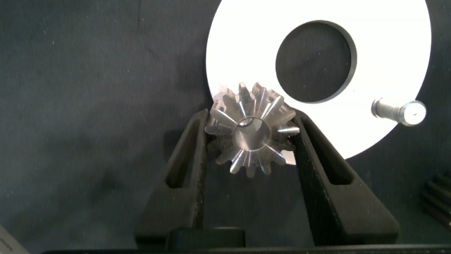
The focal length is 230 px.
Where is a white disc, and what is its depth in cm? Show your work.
Position in the image: (384, 27)
Edges: (208, 79), (423, 79)
Span in the image = 423 - 208 = 215 px
Real span: about 13.4 cm
Distance = focal length * real span / span in the image = 230 * 13.4 / 215 = 14.3 cm
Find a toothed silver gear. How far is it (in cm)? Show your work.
Position in the image: (252, 128)
Edges: (230, 170), (272, 90)
Span in the image = sqrt((272 - 230)^2 + (170 - 90)^2) = 90 px
Real span: about 4.2 cm
Distance = focal length * real span / span in the image = 230 * 4.2 / 90 = 10.7 cm
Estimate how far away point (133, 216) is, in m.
0.184
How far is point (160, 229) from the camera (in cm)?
6.5
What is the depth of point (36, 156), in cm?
17.4
